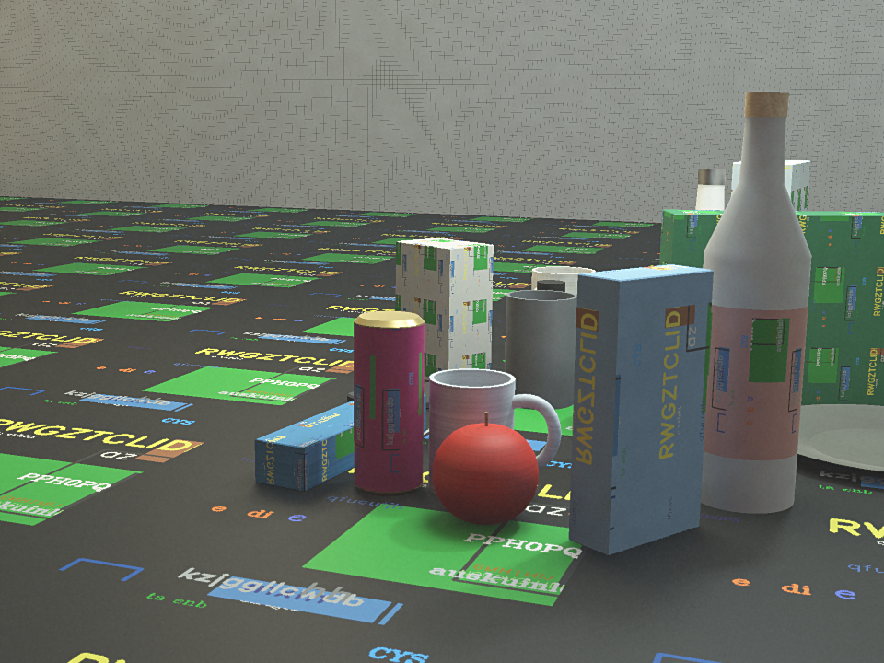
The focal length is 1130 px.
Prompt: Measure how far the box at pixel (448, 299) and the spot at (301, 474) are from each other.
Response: roughly 38.5 centimeters

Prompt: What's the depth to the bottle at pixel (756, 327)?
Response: The camera is 80.2 centimeters from the bottle at pixel (756, 327).

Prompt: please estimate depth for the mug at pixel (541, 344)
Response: Somewhere near 110.6 centimeters.

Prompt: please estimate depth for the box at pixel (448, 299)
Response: About 119.8 centimeters.

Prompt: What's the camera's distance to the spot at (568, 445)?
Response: About 99.6 centimeters.

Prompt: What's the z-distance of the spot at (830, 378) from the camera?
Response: Looks like 113.0 centimeters.

